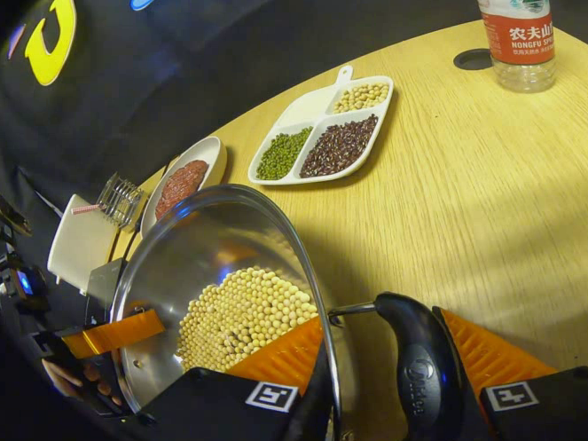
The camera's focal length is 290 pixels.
Comparing the point at (535,347) with the point at (490,87), the object at greater depth is the point at (490,87).
Subtracting the depth of the point at (332,397) from that of the point at (280,1) gives 9.9 inches.
Relative to the camera, the point at (227,105) sits at a depth of 20.4 inches.
